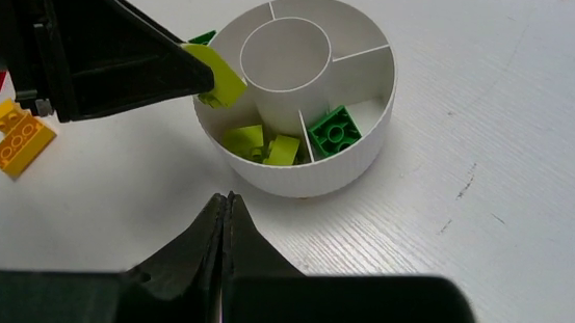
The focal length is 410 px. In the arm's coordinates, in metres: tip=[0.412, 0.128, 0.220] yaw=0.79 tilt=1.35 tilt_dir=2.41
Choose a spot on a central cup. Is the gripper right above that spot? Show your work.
Central cup: pixel (287, 53)
Going straight down, the gripper lands at: (292, 288)
Gap right in the picture ≈ 0.015 m
Gap up in the picture ≈ 0.161 m
Picture right, in the arm's axes = (cos(yaw), sin(yaw)) = (cos(0.79), sin(0.79)) = (0.704, 0.710)
Picture up, in the arm's axes = (-sin(yaw), cos(yaw)) = (-0.710, 0.704)
Move = gap right × picture right + gap up × picture up = 0.015 × (0.704, 0.710) + 0.161 × (-0.710, 0.704) = (-0.104, 0.124) m
New position = tip + move = (0.412, 0.128) + (-0.104, 0.124) = (0.308, 0.252) m
Length of the move = √((-0.104)² + 0.124²) = 0.162 m
Lined up (within 0.02 m)? 0.162 ≥ 0.02, so no
